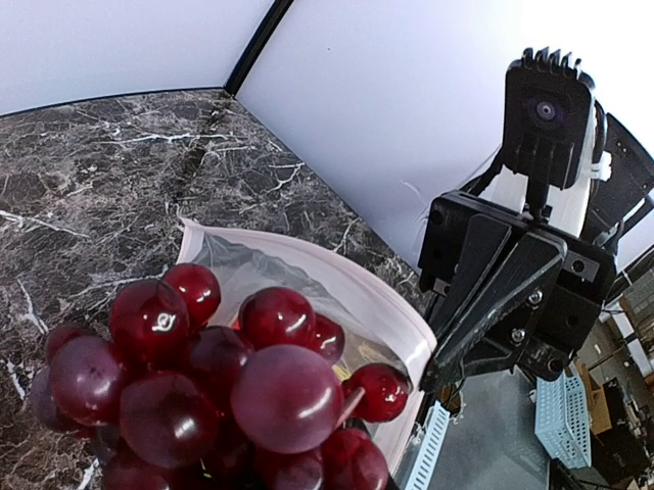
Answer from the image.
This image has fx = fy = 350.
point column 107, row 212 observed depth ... 40 centimetres
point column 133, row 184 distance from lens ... 45 centimetres
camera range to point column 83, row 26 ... 40 centimetres
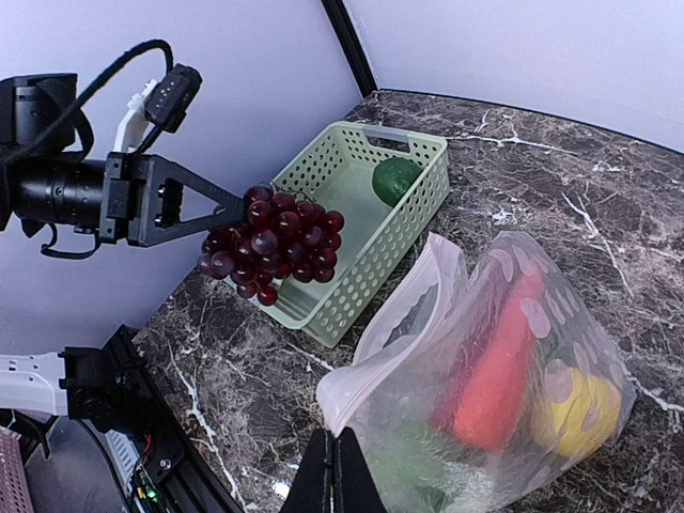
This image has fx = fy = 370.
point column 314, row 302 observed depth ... 46 centimetres
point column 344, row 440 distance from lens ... 8 centimetres
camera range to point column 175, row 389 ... 46 centimetres
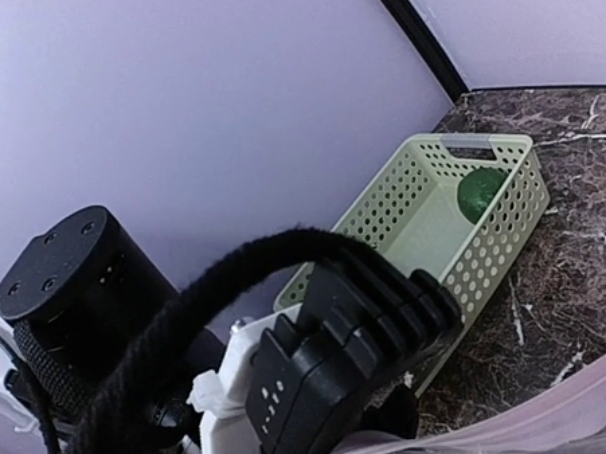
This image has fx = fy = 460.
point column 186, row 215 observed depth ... 65 centimetres
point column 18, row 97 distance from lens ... 52 centimetres
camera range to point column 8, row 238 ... 54 centimetres
